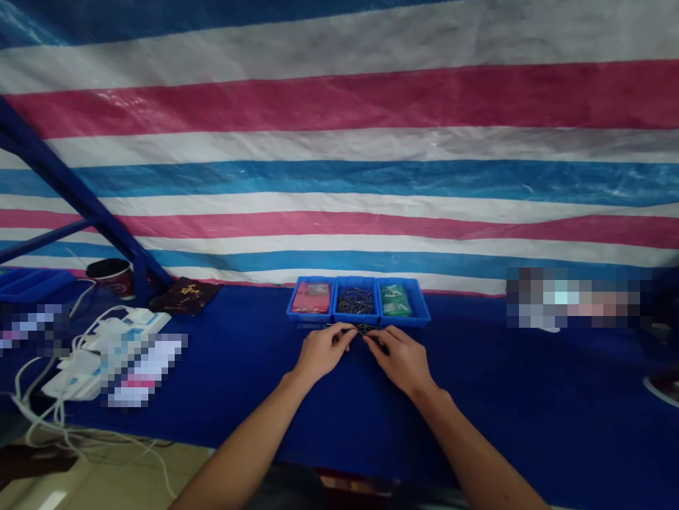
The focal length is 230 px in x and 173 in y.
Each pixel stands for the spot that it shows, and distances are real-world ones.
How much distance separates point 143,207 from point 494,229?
71.1 cm

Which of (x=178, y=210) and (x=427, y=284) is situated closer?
(x=178, y=210)

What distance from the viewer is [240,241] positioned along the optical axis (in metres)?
0.528

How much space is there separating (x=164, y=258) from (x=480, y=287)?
798 mm

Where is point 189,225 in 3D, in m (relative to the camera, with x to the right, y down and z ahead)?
(-0.331, -0.087, 0.479)

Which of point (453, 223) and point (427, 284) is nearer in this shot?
point (453, 223)

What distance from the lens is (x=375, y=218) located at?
48.5 cm

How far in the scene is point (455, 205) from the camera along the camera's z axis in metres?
0.431

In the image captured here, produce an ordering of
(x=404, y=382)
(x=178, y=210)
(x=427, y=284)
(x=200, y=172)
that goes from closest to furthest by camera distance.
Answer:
1. (x=404, y=382)
2. (x=200, y=172)
3. (x=178, y=210)
4. (x=427, y=284)

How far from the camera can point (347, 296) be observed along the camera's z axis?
570 millimetres

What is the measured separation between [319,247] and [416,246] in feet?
0.721

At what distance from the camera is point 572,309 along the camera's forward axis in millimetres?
466

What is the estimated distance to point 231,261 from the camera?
0.564 meters

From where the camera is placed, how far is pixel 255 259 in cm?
56.8

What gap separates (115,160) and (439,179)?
22.61 inches

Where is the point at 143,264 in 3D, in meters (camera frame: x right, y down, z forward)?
(-0.512, 0.033, 0.555)

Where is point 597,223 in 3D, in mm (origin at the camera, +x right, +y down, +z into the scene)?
(464, -74, 461)

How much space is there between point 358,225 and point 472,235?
0.230 m

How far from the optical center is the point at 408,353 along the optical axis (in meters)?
0.373

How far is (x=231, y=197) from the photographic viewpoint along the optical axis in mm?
454

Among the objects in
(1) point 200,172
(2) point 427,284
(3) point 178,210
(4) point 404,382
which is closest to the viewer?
(4) point 404,382

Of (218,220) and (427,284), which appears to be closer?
(218,220)

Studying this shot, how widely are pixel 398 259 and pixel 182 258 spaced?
548 mm
